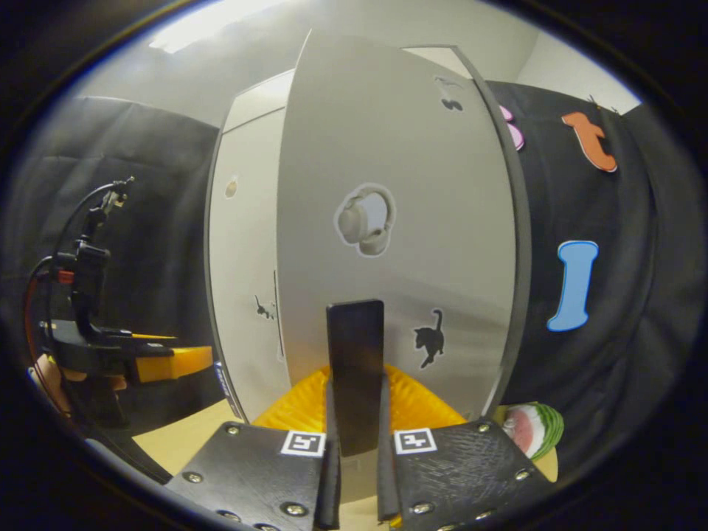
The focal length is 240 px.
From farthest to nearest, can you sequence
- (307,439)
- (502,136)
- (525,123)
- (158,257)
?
(158,257)
(525,123)
(502,136)
(307,439)

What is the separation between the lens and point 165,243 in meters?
0.558

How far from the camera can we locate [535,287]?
0.427 m

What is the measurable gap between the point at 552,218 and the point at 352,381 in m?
0.582

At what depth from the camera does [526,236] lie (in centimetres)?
19.3

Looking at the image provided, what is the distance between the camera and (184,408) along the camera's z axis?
479 mm

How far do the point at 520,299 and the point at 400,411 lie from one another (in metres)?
0.187

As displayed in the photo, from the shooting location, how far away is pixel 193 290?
60.8 centimetres

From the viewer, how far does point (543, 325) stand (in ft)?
1.372

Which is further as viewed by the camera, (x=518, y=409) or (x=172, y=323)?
(x=172, y=323)

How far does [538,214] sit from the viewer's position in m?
0.414

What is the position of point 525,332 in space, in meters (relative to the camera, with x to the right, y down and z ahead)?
(0.416, 0.183, 0.439)

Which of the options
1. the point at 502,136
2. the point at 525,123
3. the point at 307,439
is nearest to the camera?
the point at 307,439

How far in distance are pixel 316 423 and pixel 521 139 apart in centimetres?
71.8

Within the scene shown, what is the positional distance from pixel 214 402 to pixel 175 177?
0.858 meters

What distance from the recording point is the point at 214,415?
0.454m

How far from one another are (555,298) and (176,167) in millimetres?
1200

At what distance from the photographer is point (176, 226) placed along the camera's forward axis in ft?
1.916

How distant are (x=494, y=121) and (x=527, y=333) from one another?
52.3cm

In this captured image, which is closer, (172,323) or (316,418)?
(316,418)

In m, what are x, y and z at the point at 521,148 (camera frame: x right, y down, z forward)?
(0.417, -0.338, 0.410)

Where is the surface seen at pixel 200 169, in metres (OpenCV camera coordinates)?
(-0.539, -0.387, 0.633)

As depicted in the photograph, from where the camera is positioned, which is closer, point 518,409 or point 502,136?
point 502,136
